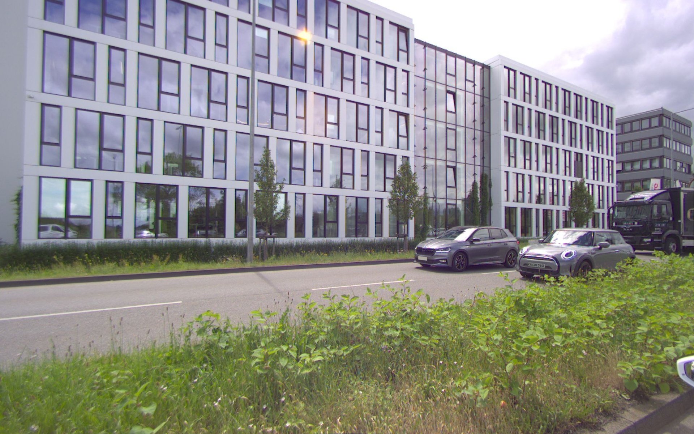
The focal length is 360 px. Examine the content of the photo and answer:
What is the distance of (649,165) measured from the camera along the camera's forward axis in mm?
60217

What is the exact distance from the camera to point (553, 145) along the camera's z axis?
136 feet

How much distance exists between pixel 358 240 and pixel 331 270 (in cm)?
1534

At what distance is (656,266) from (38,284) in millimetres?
13444

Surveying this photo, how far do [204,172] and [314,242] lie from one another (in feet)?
26.5

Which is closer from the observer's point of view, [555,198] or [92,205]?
[92,205]

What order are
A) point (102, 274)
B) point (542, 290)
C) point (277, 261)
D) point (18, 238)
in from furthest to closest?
point (18, 238) > point (277, 261) > point (102, 274) > point (542, 290)

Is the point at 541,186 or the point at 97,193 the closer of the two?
the point at 97,193

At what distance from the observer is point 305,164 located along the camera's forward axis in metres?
25.0

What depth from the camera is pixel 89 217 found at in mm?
18655

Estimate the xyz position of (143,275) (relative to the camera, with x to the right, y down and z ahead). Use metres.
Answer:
(-5.46, 1.42, 9.42)

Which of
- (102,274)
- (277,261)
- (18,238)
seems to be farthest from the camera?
(18,238)

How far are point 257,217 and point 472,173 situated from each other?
80.7ft

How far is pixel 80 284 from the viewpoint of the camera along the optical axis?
25.9ft

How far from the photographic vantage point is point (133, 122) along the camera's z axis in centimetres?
1971

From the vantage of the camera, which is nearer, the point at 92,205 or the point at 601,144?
the point at 92,205

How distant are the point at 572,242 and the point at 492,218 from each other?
92.4 ft

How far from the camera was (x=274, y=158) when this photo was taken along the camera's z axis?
941 inches

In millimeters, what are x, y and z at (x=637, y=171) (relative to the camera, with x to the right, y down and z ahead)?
(49740, -8053, 61502)

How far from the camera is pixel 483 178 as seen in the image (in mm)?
36601

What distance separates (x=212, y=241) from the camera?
21.7 m

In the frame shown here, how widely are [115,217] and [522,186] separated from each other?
36.9m

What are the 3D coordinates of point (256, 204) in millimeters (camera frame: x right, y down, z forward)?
(-5053, -772, 19228)
